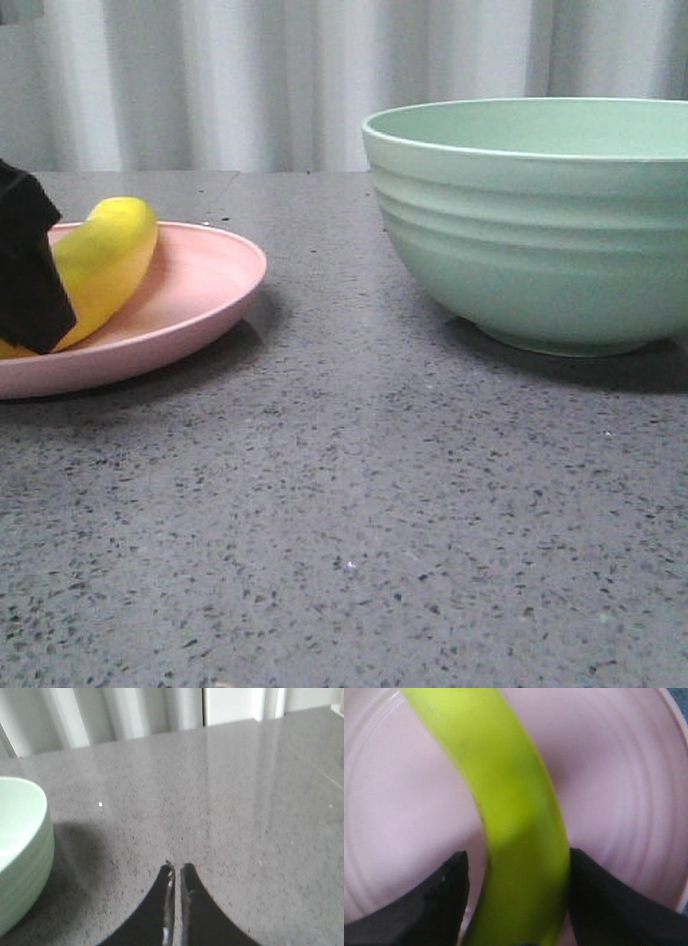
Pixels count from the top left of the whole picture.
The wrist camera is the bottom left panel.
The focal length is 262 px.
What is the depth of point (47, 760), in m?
0.57
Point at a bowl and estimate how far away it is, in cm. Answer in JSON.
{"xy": [21, 849], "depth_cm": 19.9}
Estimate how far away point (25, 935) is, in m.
0.24
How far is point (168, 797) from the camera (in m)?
0.40
